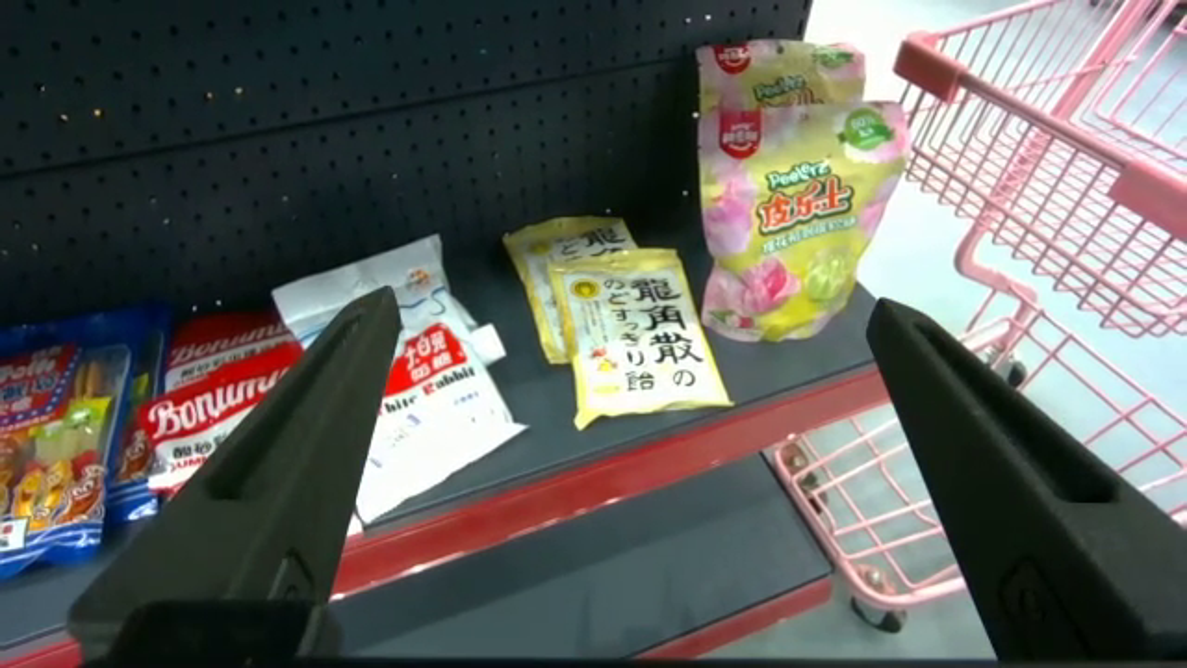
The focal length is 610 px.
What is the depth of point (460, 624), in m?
0.77
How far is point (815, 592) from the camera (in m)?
0.83
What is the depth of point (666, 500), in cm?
88.5
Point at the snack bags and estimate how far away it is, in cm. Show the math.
Pixel: (640, 344)
Edge pixels: (568, 345), (700, 323)
Apparent span = sqrt((700 - 568)**2 + (345 - 323)**2) = 134 px
Physical span ~ 12.1 cm
Distance from the camera = focal length * physical span / apparent span = 610 * 12.1 / 134 = 55.1 cm
